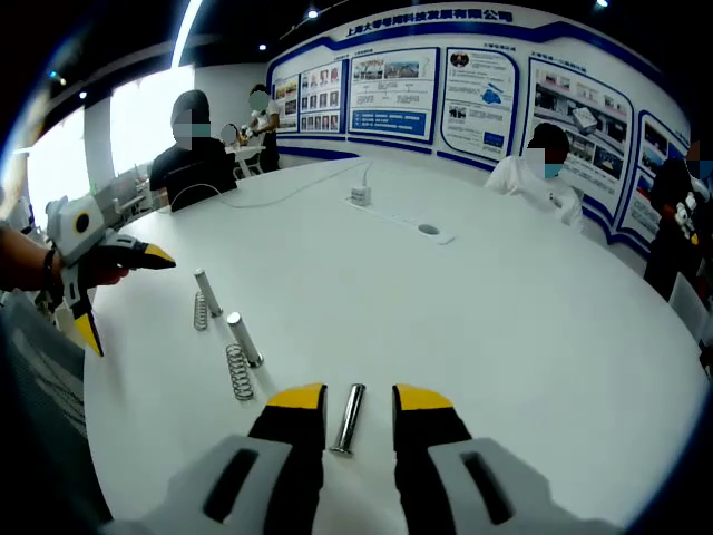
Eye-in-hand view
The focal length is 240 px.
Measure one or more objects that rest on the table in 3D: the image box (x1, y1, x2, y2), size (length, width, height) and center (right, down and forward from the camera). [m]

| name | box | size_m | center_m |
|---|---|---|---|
| metal pin | [227, 312, 264, 368] | [0.013, 0.009, 0.057] | [-0.087, 0.060, 0.166] |

